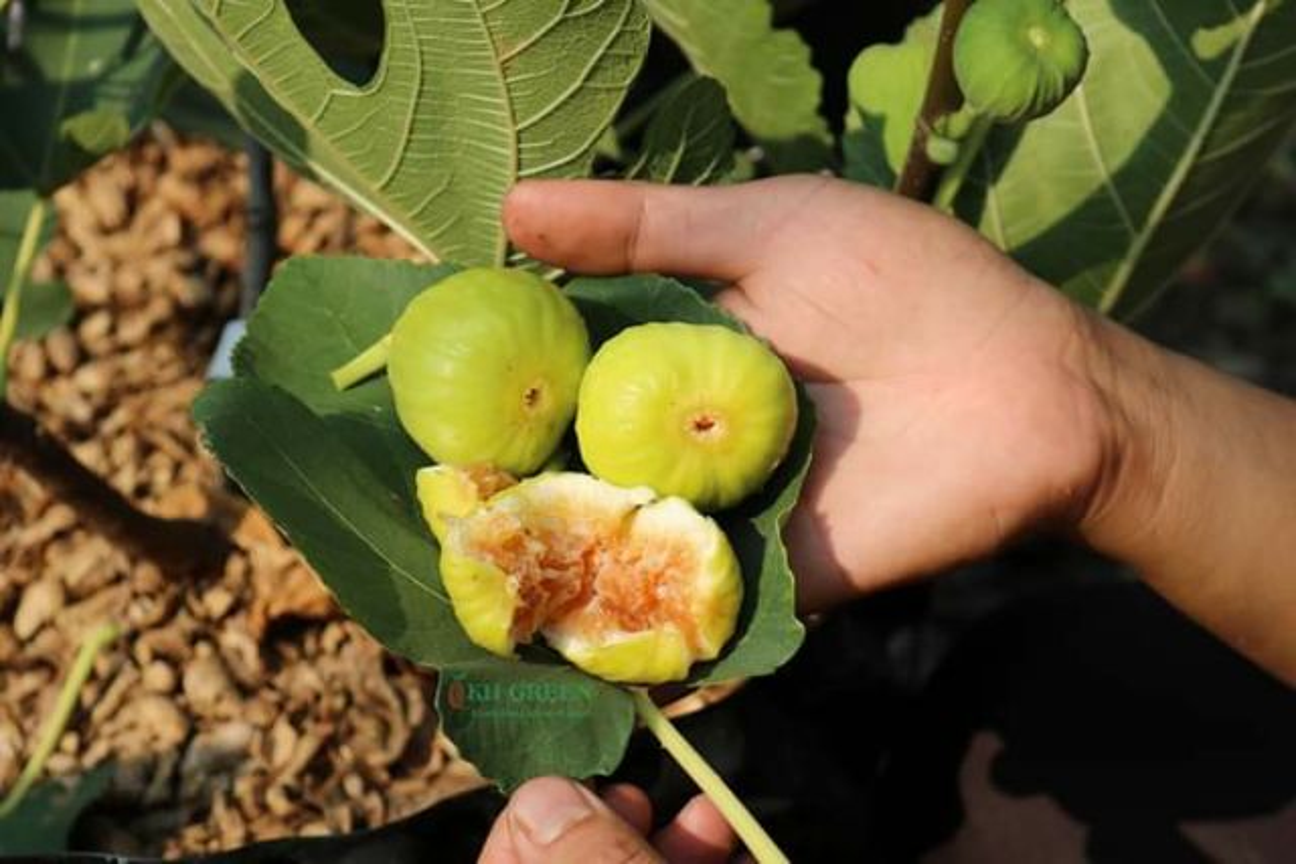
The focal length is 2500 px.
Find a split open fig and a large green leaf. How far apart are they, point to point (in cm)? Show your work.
Split open fig: pixel (586, 573), depth ≈ 56.6 cm
Large green leaf: pixel (389, 539), depth ≈ 55.0 cm
Gap in the image plane ≈ 4.4 cm
Depth gap = 56.6 - 55.0 = 1.6 cm
Distance = sqrt(gap in the image plane^2 + depth gap^2) = sqrt(4.4^2 + 1.6^2) = 4.7 cm
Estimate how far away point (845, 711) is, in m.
0.726
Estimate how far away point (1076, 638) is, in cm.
74.4
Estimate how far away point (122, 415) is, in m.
0.726
